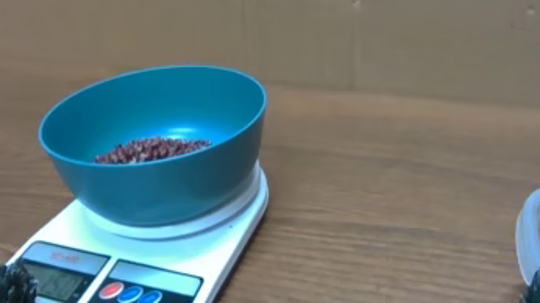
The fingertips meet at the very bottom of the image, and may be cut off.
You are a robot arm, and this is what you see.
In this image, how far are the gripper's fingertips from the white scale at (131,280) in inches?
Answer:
10.6in.
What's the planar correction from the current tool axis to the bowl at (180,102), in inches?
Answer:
Left by 3.7in / down by 4.6in.
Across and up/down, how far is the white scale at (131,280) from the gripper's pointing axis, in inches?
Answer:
Left by 3.9in / down by 6.7in.
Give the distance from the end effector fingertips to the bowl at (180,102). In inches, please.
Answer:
15.0in.
